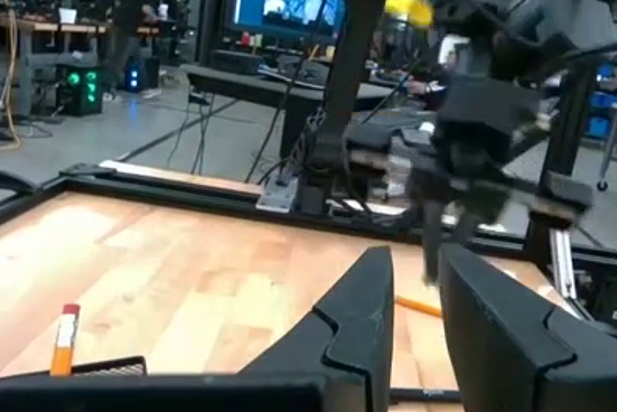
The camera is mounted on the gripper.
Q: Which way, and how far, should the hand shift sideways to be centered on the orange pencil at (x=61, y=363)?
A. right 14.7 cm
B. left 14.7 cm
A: B.
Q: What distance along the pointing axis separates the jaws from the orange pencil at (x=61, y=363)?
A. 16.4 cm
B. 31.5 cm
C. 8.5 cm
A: C.
